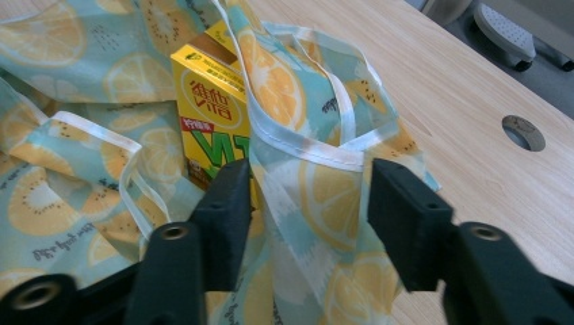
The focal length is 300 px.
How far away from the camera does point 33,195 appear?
16.7 centimetres

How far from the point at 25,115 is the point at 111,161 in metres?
0.064

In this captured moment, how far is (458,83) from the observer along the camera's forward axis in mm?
345

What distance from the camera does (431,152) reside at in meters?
0.278

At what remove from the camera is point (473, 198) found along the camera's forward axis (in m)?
0.259

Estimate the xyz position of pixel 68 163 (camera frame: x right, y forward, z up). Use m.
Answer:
(-0.132, 0.177, -0.001)

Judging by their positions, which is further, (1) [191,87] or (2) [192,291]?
(1) [191,87]

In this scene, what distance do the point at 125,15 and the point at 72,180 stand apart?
0.108 m

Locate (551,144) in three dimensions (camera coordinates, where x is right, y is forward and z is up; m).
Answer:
(0.290, 0.319, 0.020)

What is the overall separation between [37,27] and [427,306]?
0.313 metres

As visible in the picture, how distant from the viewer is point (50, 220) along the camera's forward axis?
16.3cm

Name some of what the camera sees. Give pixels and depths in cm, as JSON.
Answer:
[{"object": "yellow drink carton", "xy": [210, 115], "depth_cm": 14.5}]

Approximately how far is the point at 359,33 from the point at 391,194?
0.331 metres

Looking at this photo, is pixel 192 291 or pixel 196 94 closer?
pixel 192 291

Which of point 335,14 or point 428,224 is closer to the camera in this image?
point 428,224

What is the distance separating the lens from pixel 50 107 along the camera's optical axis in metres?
0.201

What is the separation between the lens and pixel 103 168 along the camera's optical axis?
0.180 m

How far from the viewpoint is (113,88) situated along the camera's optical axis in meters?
0.196
